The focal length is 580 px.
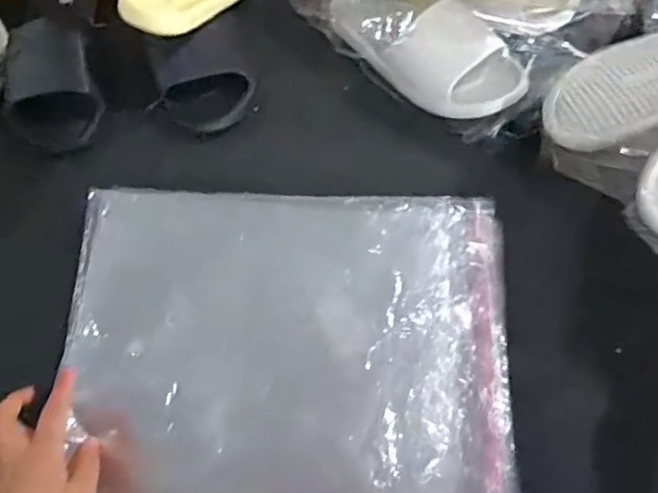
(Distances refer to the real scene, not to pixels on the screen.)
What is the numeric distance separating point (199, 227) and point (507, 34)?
14.75 inches

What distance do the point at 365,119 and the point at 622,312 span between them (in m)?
0.329

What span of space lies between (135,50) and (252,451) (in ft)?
1.434

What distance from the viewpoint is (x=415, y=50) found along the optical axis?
611mm

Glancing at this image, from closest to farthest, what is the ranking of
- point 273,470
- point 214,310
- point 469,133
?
point 273,470 → point 214,310 → point 469,133

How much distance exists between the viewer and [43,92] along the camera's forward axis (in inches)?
25.65

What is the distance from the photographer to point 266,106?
0.670m

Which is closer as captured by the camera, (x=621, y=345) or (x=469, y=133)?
(x=621, y=345)

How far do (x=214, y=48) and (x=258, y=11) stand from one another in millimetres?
77

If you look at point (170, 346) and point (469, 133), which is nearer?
point (170, 346)

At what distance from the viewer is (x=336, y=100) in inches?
25.90

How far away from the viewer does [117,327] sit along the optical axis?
0.530m

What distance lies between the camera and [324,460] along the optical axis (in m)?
0.470

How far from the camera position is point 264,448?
0.478 m

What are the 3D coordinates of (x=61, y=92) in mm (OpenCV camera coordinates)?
(-288, -165, 652)

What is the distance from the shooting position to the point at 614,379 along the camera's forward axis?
1.611ft

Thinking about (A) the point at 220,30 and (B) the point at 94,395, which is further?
(A) the point at 220,30

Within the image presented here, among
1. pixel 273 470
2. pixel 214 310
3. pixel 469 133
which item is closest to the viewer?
pixel 273 470

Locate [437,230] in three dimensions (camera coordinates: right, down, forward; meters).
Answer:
(0.104, -0.015, 0.554)

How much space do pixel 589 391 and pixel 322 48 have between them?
468mm

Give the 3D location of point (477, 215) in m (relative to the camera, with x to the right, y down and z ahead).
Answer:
(0.143, -0.029, 0.554)

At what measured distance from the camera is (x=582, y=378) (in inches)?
19.92

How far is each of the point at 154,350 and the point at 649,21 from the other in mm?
569
